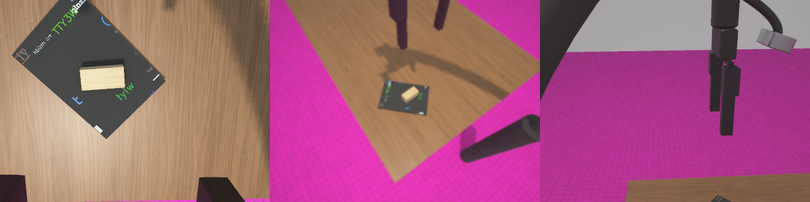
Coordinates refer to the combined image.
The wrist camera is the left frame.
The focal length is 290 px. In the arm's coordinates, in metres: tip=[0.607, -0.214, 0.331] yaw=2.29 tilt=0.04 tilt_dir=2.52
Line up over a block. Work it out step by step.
Block: at (102, 77)
Spot straight below the gripper: (105, 87)
Gap right in the picture ≈ -0.004 m
Gap up in the picture ≈ 0.013 m
Picture right, in the arm's axes = (cos(yaw), sin(yaw)) = (cos(2.29), sin(2.29)) = (-0.659, 0.752)
Picture up, in the arm's axes = (-sin(yaw), cos(yaw)) = (-0.752, -0.659)
Move = gap right * picture right + gap up * picture up = -0.004 * (-0.659, 0.752) + 0.013 * (-0.752, -0.659) = (-0.007, -0.012) m
Target = tip + move = (0.607, -0.214) + (-0.007, -0.012) = (0.600, -0.226) m
Distance to move = sqrt((-0.007)^2 + (-0.012)^2) = 0.014 m
Lined up already (within 0.02 m)? 0.014 < 0.02, so yes
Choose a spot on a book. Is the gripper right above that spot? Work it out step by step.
Book: at (87, 45)
Spot straight below the gripper: (105, 87)
Gap right in the picture ≈ -0.024 m
Gap up in the picture ≈ 0.050 m
Picture right, in the arm's axes = (cos(yaw), sin(yaw)) = (cos(2.29), sin(2.29)) = (-0.659, 0.752)
Picture up, in the arm's axes = (-sin(yaw), cos(yaw)) = (-0.752, -0.659)
Move = gap right * picture right + gap up * picture up = -0.024 * (-0.659, 0.752) + 0.050 * (-0.752, -0.659) = (-0.022, -0.051) m
Target = tip + move = (0.607, -0.214) + (-0.022, -0.051) = (0.585, -0.265) m
Distance to move = sqrt((-0.022)^2 + (-0.051)^2) = 0.056 m
Lined up (within 0.02 m)? 0.056 >= 0.02, so no
